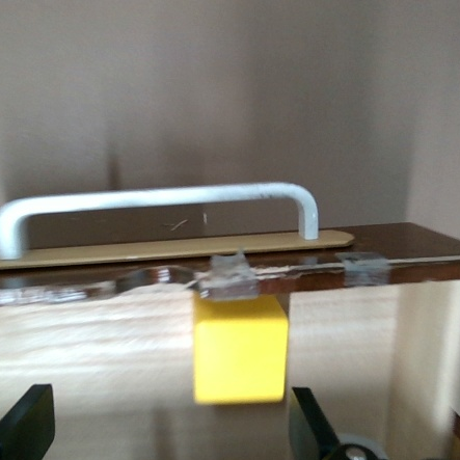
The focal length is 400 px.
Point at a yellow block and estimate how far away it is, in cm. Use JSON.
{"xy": [239, 334], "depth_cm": 22.7}
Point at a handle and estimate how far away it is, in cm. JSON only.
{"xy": [10, 215], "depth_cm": 20.9}
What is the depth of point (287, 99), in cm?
34.2
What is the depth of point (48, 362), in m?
0.279
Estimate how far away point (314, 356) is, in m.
0.291
